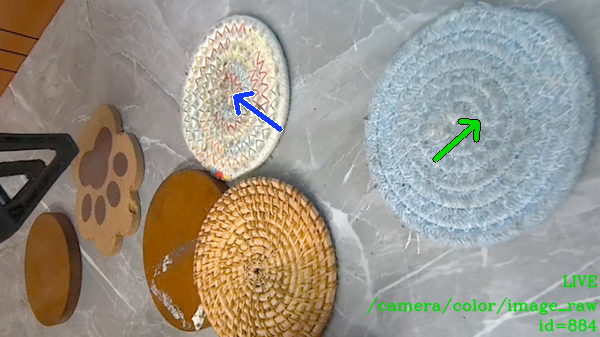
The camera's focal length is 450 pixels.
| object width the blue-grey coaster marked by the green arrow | 11 cm |
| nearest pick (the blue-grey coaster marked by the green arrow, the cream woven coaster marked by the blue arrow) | the blue-grey coaster |
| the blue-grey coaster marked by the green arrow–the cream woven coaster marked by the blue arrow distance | 17 cm |
